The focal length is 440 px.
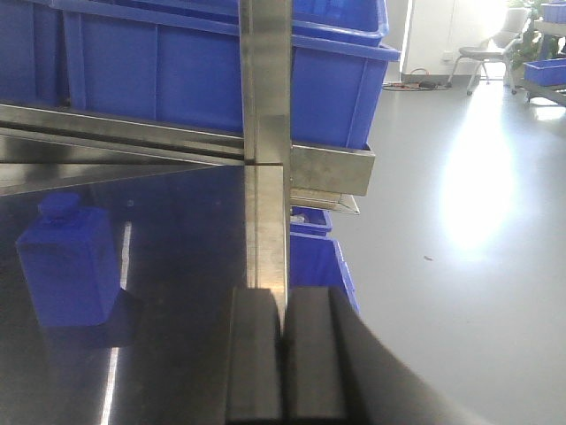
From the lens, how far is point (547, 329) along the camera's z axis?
1362mm

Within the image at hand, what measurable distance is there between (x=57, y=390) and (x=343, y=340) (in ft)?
0.774

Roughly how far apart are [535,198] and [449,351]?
1.276m

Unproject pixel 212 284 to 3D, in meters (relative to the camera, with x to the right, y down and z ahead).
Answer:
(-0.055, 0.071, 0.349)

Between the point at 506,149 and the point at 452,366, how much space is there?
202.8 cm

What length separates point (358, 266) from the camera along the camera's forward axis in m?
1.686

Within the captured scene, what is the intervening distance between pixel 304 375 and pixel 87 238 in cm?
23.4

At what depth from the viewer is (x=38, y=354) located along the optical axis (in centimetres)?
28.2

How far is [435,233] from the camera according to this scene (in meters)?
1.905

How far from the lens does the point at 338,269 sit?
42.48 inches

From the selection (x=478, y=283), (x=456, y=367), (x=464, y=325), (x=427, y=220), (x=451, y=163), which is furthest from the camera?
(x=451, y=163)

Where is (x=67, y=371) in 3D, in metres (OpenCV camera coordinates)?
(-0.131, 0.107, 0.269)

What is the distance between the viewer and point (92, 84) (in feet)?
2.020

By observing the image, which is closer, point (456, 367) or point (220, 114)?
point (220, 114)

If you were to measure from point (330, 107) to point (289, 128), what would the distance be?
9.4 cm

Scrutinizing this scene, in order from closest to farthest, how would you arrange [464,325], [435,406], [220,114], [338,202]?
[435,406], [220,114], [338,202], [464,325]

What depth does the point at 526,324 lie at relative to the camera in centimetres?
138.7

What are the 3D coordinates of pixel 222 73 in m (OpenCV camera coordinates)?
(-0.082, -0.172, 0.608)

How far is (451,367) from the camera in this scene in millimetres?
1233

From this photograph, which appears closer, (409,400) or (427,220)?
(409,400)

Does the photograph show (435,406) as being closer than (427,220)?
Yes

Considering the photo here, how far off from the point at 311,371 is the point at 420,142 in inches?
120.04

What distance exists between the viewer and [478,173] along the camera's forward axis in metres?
2.497
